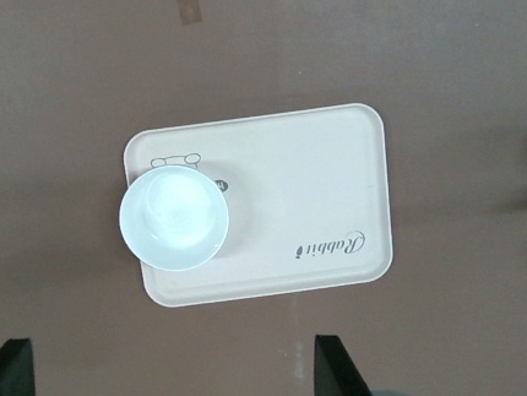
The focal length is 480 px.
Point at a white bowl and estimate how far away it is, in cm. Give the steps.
Position in the image: (173, 209)
Opposite edges: (120, 218), (228, 218)
Size in the image = 228 - 120 = 108 px
Real size: about 11.9 cm
Depth = focal length * real size / size in the image = 480 * 11.9 / 108 = 52.9 cm
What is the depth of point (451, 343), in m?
0.603
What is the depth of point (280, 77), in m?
0.550
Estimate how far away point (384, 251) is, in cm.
58.2
